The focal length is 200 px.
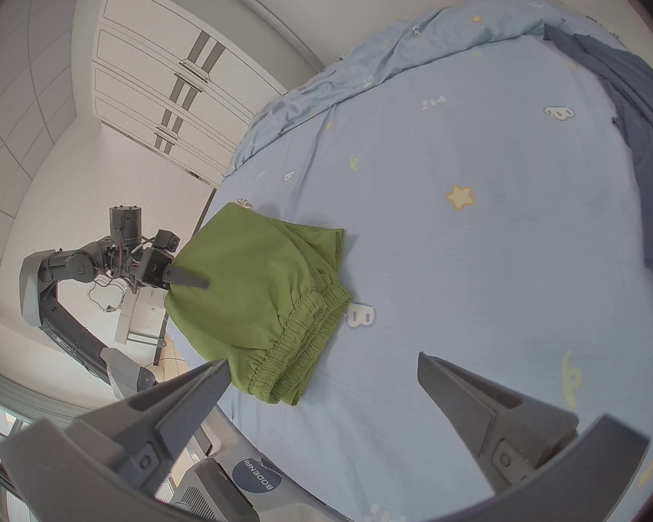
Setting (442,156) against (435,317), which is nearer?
(435,317)

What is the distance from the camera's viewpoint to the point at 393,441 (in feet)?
0.545

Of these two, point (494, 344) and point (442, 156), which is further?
point (442, 156)

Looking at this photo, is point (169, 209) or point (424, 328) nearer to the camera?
point (424, 328)

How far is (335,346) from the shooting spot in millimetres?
259

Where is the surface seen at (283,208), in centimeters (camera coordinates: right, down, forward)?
(-10.5, -12.9, 48.3)

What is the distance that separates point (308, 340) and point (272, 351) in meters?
0.049

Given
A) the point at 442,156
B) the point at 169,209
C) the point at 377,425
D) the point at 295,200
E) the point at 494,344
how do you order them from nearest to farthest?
1. the point at 494,344
2. the point at 377,425
3. the point at 442,156
4. the point at 295,200
5. the point at 169,209

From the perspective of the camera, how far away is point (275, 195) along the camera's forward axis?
0.544m

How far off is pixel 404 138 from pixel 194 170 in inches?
94.60

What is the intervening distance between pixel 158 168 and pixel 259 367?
287.2cm

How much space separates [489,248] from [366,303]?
0.519 ft

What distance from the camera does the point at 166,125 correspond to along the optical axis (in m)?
1.281

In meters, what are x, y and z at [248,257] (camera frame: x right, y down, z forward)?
(-0.116, -0.006, 0.289)

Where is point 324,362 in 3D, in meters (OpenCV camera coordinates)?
(-0.002, 0.137, 0.258)

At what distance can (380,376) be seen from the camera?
0.208 meters

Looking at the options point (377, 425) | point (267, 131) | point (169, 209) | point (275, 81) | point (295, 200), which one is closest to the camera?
point (377, 425)

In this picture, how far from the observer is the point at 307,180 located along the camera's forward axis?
463 millimetres

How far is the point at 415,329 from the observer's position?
20.6cm

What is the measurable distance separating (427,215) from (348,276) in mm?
137

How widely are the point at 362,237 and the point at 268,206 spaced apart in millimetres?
342

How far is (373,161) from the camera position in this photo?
0.347m

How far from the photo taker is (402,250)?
252 millimetres
